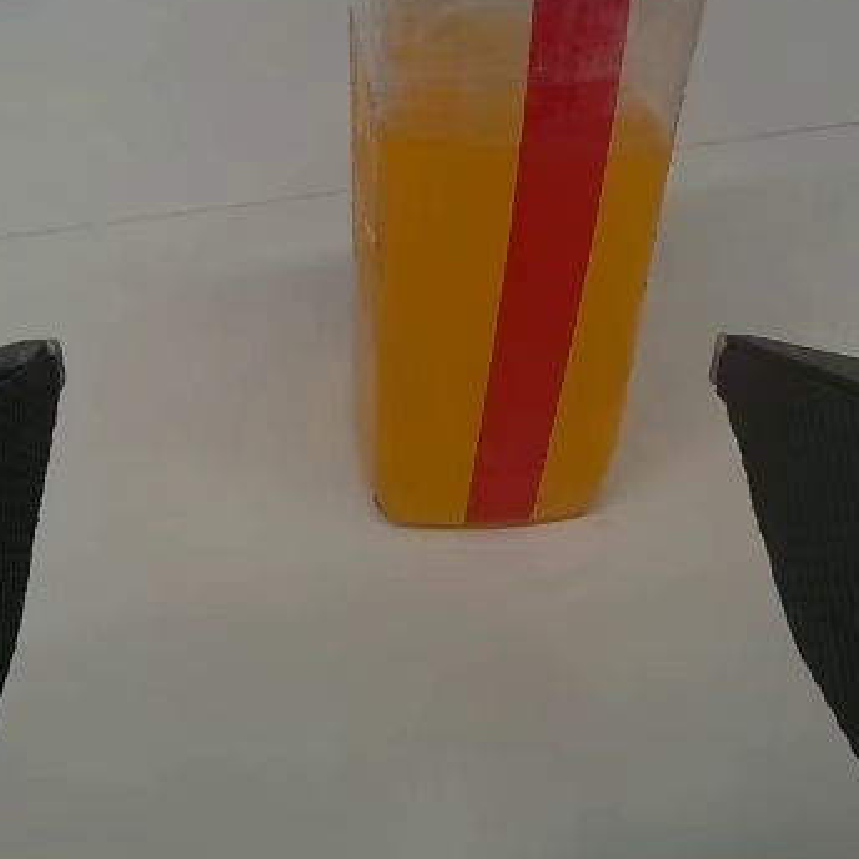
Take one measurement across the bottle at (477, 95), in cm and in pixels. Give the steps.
True span: about 4.5 cm
Edge pixels: (353, 87), (677, 110)
Span in pixels = sqrt((677 - 353)^2 + (110 - 87)^2) = 325 px
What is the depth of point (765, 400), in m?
0.095
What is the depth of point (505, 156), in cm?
13.7
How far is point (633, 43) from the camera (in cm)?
13.0
